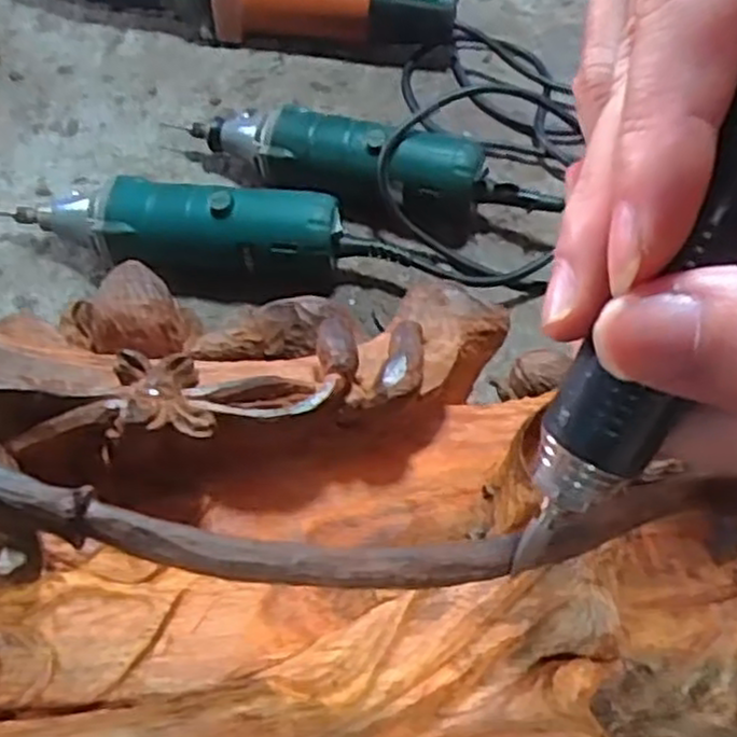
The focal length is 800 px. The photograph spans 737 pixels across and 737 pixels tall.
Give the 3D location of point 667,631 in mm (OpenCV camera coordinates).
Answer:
(85, 75, 227)

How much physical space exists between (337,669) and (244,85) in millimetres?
561

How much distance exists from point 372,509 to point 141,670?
0.208 feet

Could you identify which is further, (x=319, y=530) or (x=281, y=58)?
(x=281, y=58)

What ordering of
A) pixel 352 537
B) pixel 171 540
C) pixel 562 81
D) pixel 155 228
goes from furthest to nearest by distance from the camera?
pixel 562 81 > pixel 155 228 > pixel 352 537 > pixel 171 540

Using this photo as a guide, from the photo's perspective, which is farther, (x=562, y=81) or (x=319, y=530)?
(x=562, y=81)

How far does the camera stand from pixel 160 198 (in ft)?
1.63

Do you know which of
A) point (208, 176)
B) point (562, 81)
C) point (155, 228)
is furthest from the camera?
point (562, 81)

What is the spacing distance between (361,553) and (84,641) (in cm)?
5.9

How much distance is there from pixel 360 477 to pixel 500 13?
2.114 ft

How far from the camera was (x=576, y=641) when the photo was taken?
7.93 inches

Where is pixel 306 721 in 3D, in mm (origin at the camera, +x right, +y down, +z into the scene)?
(-13, 73, 167)

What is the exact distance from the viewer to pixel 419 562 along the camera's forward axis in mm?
154

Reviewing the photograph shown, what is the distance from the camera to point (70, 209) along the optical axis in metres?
0.51

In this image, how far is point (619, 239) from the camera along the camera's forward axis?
0.406 ft

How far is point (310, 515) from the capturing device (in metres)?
0.19

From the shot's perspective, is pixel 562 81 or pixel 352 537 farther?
pixel 562 81

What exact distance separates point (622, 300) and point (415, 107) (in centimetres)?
54.8

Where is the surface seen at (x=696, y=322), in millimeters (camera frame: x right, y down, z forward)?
(49, -7, 119)

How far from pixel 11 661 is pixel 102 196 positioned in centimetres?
39.3

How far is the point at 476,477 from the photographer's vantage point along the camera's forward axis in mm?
212

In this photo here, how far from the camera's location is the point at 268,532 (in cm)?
18.1

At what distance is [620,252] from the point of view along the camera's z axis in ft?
0.41
